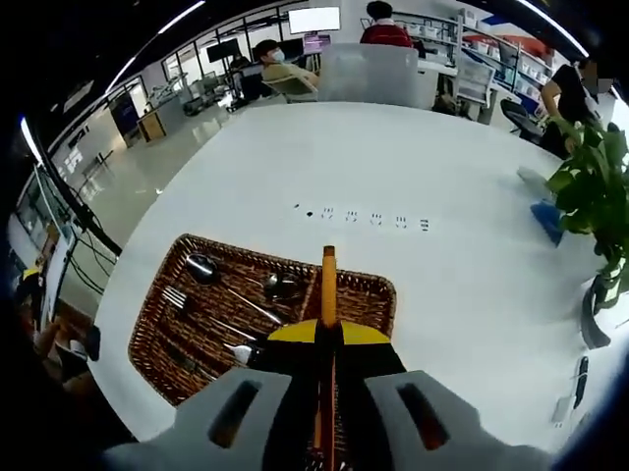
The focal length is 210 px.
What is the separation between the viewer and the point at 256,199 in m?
0.405

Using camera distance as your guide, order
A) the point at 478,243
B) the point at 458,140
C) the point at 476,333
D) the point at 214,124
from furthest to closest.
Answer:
1. the point at 214,124
2. the point at 458,140
3. the point at 478,243
4. the point at 476,333

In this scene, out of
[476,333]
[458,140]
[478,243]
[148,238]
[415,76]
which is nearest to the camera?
[476,333]

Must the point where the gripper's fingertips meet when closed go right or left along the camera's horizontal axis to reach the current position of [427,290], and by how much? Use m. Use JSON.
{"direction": "right", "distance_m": 0.132}

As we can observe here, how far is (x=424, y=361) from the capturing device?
0.203 meters

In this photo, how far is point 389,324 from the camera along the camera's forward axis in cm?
19.8

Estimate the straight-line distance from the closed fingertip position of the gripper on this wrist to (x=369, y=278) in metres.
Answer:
0.110

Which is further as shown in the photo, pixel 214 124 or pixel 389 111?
pixel 214 124

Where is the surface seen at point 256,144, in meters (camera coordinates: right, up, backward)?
(-0.207, 0.254, -0.554)

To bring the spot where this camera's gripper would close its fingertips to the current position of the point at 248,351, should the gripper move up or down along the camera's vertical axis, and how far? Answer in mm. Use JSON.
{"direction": "down", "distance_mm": 101}

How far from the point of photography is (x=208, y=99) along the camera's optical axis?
12.574 feet

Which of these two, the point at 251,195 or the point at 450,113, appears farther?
the point at 450,113

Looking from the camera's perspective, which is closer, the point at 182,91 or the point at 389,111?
the point at 389,111

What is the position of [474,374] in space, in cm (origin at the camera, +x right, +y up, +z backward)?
(20.0, -19.5, -17.3)

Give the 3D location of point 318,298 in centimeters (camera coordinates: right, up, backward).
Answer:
(-0.9, -8.5, -24.7)

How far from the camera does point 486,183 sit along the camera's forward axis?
1.258ft

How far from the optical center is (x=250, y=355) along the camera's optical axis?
21.7cm

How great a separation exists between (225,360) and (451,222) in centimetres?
42.4

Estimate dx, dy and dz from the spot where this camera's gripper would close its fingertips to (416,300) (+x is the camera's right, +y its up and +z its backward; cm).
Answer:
(11.2, -4.2, -12.7)

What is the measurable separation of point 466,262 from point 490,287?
0.207 ft

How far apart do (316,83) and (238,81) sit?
3.121m

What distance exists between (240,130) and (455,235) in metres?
0.733

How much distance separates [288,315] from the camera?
250 mm

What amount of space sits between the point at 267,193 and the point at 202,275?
0.694ft

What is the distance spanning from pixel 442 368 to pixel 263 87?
15.362 feet

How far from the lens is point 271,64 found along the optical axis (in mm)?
1297

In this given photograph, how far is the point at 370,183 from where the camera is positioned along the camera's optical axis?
1.320 ft
